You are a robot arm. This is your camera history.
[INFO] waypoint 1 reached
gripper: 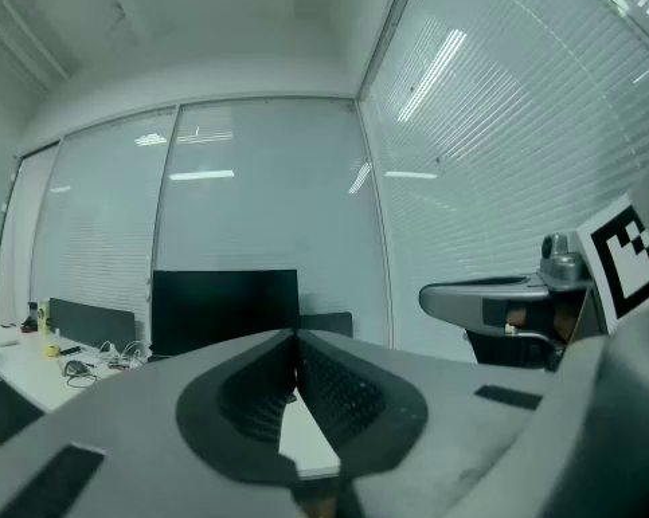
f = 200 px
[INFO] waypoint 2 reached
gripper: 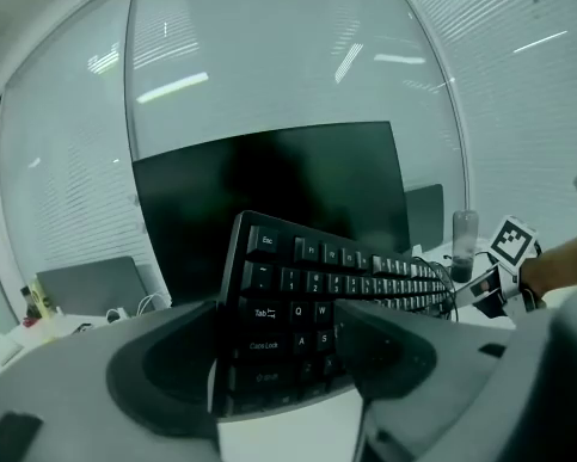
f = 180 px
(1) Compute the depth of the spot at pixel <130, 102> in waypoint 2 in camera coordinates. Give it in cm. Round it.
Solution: approximately 38 centimeters
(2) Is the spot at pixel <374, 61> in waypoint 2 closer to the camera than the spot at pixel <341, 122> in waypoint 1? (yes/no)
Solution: yes
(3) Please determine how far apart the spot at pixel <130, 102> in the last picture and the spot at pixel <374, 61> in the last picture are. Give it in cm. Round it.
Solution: approximately 86 centimeters
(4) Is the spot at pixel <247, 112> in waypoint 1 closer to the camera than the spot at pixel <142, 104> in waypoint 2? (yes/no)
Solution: no
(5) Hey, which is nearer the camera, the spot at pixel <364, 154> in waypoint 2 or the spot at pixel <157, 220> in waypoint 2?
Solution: the spot at pixel <157, 220> in waypoint 2
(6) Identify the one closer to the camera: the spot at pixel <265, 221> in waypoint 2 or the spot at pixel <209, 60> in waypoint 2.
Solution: the spot at pixel <265, 221> in waypoint 2
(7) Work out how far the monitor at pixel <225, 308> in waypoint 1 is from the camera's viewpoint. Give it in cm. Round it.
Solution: approximately 74 centimeters
